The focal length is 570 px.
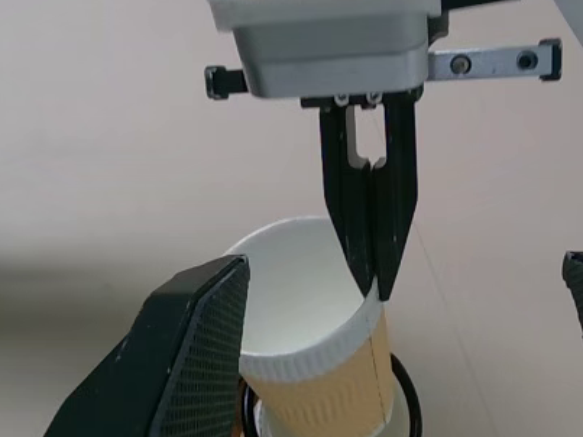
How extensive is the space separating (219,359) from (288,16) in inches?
2.56

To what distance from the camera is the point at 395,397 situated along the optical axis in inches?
11.09

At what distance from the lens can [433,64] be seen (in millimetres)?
165

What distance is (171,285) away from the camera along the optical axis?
0.09 metres

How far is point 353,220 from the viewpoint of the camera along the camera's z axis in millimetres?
194

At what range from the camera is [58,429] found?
0.06 m

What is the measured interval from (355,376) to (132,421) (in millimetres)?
162

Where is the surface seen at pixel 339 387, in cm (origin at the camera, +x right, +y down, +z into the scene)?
(1.8, 6.3, 21.4)

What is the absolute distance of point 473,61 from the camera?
0.16 metres

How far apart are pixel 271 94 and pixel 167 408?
3.21 inches

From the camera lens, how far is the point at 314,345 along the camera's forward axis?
0.20 meters

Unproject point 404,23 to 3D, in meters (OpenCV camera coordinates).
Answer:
(0.022, -0.038, 0.110)

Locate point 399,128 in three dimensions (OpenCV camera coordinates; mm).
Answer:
(34, -29, 178)

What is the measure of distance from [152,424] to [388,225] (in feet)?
0.46

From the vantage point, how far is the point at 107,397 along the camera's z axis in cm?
6.6

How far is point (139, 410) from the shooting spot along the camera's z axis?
6.3 centimetres

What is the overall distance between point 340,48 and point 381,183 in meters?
0.08
